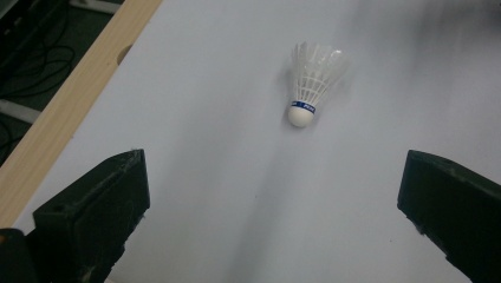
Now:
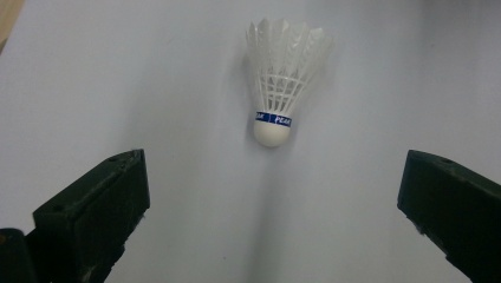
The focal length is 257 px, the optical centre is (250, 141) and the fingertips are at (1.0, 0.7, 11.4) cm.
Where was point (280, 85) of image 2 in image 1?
[310, 83]
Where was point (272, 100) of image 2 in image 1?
[303, 93]
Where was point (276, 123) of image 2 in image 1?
[304, 108]
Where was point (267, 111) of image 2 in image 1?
[299, 100]
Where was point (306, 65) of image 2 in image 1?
[329, 72]
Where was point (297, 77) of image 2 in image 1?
[321, 79]
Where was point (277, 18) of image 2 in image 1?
[313, 42]
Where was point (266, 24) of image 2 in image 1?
[305, 45]
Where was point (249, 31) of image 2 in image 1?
[294, 49]
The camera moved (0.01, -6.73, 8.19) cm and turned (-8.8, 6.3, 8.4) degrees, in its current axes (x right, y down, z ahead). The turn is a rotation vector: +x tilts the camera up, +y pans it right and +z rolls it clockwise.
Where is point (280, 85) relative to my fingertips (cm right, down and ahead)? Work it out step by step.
Same point in image 1: (310, 83)
Lens distortion: small
Corrected for the turn = (310, 83) rotated by (8.8, -6.3, -8.4) degrees = (271, 35)
Parallax in y = 35 - 85 = -50 px
Pixels from centre = 35 - 141 = -106 px
Depth = (focal length × move down - pixels from centre × move ahead) / parallax = (257 × (-6.73) - (-106) × 8.19) / (-50) = (-1729.61 - (-868.14)) / (-50) = -861.47 / (-50) = 17.2 cm
Right of the camera = (x - centre x) × depth / focal length = (280 - 250) × 17.2 / 257 = 2.0 cm
Down from the camera = (y - centre y) × depth / focal length = (85 - 141) × 17.2 / 257 = -3.7 cm
Offset = (right, down, depth) - fingertips = (2.0, -3.7, 17.2) - (1.0, 0.7, 11.4) = (1.0, -4.4, 5.8) cm
Between the fingers? no
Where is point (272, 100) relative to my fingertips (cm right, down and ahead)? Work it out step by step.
Same point in image 1: (303, 93)
Lens distortion: small
Corrected for the turn = (303, 93) rotated by (8.8, -6.3, -8.4) degrees = (265, 46)
Parallax in y = 46 - 100 = -54 px
Pixels from centre = 46 - 141 = -95 px
Depth = (focal length × move down - pixels from centre × move ahead) / parallax = (257 × (-6.73) - (-95) × 8.19) / (-54) = (-1729.61 - (-778.05)) / (-54) = -951.56 / (-54) = 17.6 cm
Right of the camera = (x - centre x) × depth / focal length = (272 - 250) × 17.6 / 257 = 1.5 cm
Down from the camera = (y - centre y) × depth / focal length = (100 - 141) × 17.6 / 257 = -2.8 cm
Offset = (right, down, depth) - fingertips = (1.5, -2.8, 17.6) - (1.0, 0.7, 11.4) = (0.5, -3.5, 6.2) cm
Between the fingers? no
